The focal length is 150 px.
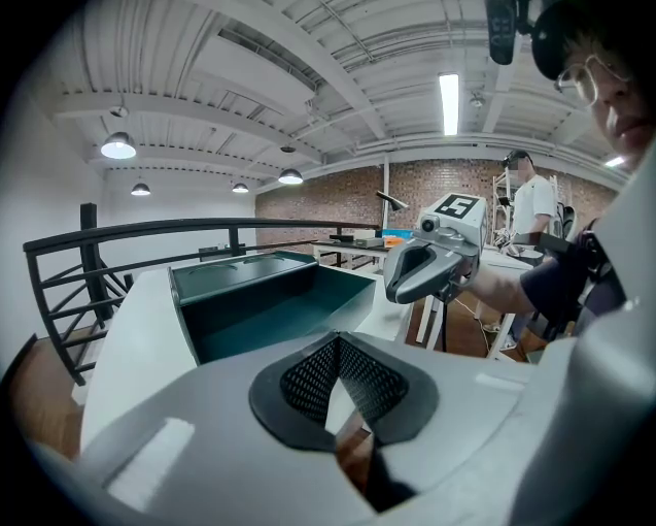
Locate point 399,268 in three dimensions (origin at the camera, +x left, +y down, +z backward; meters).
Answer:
(-0.082, 0.007, -0.171)

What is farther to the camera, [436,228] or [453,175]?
[453,175]

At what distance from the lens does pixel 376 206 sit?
3.54m

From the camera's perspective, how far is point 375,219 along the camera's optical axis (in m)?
3.60

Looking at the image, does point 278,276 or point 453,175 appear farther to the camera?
point 453,175

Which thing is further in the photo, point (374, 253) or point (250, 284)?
point (374, 253)

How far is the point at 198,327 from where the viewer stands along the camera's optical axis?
14.5cm

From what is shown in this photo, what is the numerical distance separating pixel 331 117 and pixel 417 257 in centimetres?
331.6

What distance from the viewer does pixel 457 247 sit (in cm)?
16.0

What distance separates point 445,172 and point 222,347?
161.35 inches

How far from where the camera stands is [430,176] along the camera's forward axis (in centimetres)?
275.0

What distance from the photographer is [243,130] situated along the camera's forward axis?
88.63 inches

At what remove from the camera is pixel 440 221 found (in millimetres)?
185

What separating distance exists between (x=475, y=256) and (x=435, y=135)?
3714 millimetres

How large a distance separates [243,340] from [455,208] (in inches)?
13.08

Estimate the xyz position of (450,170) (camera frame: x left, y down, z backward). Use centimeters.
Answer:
(-259.2, -195.8, -248.1)

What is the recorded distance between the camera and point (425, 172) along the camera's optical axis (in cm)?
279.0

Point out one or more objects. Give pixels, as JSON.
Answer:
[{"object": "strip light", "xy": [448, 101]}]
